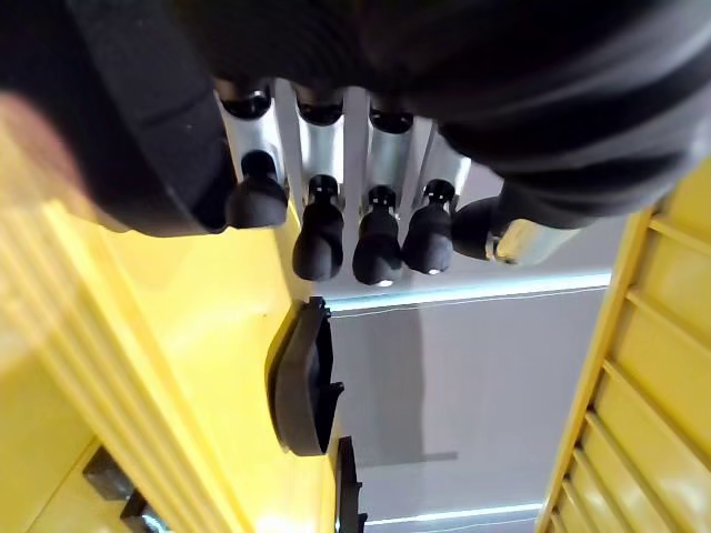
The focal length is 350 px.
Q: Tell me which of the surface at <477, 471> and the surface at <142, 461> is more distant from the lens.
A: Farther: the surface at <477, 471>
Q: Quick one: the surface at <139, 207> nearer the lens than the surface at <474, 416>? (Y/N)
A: Y
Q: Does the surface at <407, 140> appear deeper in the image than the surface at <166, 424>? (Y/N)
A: N
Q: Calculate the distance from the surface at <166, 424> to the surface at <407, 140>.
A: Straight line: 215 mm.
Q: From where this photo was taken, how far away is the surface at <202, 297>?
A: I'd estimate 259 mm.
